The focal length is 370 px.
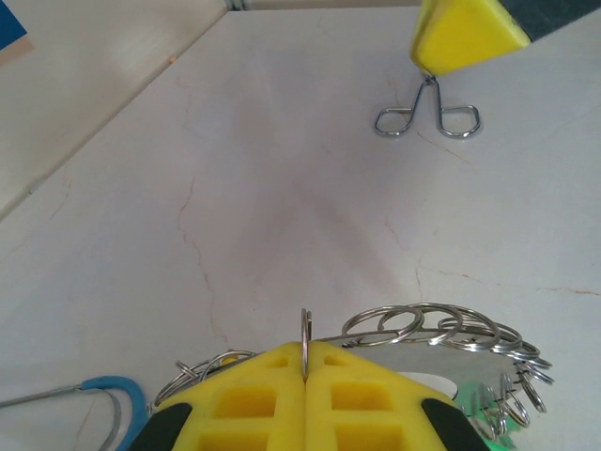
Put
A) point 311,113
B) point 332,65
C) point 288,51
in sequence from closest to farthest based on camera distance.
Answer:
point 311,113 < point 332,65 < point 288,51

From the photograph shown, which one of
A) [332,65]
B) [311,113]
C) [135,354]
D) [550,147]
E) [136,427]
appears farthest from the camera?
[332,65]

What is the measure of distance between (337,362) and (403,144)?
331 millimetres

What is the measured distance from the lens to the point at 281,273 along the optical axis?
0.312 metres

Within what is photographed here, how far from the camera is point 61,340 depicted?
31.7 centimetres

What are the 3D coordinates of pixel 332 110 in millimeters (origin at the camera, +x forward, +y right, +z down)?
(438, 38, -136)

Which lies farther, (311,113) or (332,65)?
(332,65)

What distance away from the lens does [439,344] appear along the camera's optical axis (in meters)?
0.101

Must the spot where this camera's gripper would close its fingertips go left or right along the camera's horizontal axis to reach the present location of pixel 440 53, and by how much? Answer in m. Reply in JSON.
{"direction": "right", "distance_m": 0.056}

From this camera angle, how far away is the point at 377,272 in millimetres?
292

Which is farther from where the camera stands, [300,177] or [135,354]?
[300,177]

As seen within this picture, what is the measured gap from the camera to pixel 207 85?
54.4cm

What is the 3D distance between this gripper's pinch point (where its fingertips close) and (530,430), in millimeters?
192

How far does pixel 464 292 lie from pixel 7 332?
39.6cm

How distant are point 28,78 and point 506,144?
0.570m

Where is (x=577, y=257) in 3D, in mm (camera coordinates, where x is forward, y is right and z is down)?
(264, 200, 24)

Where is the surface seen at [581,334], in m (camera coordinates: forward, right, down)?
(0.233, 0.179, 0.070)

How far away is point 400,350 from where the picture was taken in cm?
10.1

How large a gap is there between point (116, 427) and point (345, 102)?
0.389 metres

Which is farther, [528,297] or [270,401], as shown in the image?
[528,297]

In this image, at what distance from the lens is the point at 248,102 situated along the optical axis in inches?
19.24

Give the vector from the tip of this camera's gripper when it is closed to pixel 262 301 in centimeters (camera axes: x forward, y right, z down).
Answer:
(20.5, -3.3, 2.7)

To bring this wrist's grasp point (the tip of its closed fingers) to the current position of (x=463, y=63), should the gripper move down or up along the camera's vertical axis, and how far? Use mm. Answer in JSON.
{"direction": "up", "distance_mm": 101}

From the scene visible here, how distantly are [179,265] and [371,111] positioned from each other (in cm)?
26.7

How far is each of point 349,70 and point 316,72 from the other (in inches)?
1.78

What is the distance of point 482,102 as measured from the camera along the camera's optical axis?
0.389 metres

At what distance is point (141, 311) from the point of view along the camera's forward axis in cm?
31.7
